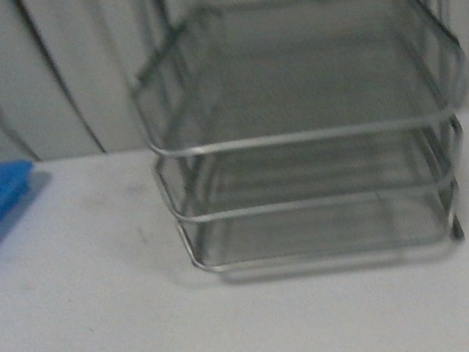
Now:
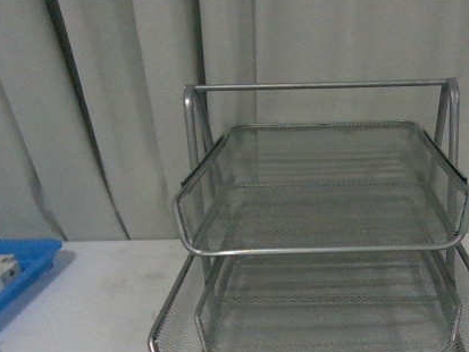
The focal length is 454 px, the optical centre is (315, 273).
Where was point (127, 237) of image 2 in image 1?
[102, 151]
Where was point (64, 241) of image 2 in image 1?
[35, 161]
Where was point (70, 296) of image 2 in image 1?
[52, 218]
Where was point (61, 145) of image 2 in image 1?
[7, 51]
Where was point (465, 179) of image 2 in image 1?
[455, 40]
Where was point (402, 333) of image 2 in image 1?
[398, 222]
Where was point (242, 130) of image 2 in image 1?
[204, 11]
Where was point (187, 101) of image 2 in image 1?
out of view
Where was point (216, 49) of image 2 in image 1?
out of view
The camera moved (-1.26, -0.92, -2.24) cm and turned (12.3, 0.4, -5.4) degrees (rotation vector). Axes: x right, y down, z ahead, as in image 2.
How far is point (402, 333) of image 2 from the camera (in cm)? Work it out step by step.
Same point in image 1: (398, 222)
Lens distortion: small
Corrected for the turn = (398, 222) rotated by (-12.3, -0.4, 5.4) degrees = (395, 328)
Shift in x = 395 - 402 = -7 px, too small to triangulate
Depth ≈ 53.1 cm
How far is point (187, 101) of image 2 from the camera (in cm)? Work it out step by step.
Same point in image 1: out of view, so can't triangulate
Depth ≈ 49.0 cm
